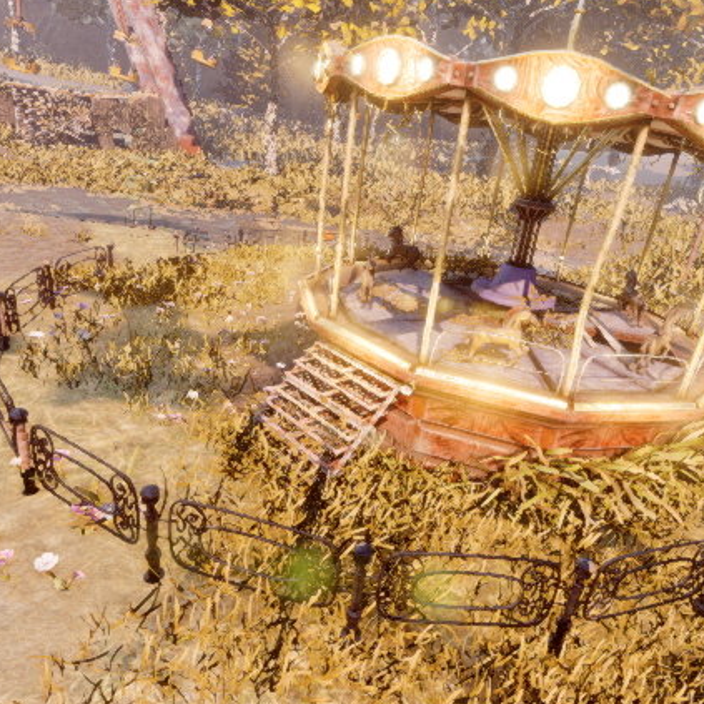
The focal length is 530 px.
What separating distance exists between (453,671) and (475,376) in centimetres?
362

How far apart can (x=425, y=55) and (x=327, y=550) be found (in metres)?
5.46

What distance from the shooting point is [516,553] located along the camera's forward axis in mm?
6514

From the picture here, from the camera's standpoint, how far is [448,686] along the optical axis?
4.55 meters

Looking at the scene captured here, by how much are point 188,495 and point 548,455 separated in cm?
469

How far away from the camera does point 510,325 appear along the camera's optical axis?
7.18 m

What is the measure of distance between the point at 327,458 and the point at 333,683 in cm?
308

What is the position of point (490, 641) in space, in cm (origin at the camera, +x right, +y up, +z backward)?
(134, -278, -493)

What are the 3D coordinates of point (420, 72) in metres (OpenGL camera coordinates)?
(0.79, 3.10, -5.91)

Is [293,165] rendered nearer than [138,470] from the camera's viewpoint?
No

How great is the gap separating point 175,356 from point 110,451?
3.24m

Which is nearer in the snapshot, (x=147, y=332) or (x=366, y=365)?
(x=366, y=365)

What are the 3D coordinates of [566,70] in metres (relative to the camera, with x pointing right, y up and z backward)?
(2.17, 2.82, -5.17)

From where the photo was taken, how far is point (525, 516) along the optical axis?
7194 millimetres

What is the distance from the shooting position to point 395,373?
7083mm

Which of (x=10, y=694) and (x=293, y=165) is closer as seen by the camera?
(x=10, y=694)

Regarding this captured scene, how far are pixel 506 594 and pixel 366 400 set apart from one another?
10.1 feet

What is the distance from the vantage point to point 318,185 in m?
28.4

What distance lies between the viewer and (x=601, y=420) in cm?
646

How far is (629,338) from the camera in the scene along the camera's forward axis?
9.96 m

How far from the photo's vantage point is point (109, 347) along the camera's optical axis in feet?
33.0

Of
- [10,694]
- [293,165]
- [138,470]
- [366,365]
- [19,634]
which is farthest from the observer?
[293,165]

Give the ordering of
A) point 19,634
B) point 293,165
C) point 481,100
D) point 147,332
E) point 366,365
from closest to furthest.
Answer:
point 19,634 → point 481,100 → point 366,365 → point 147,332 → point 293,165
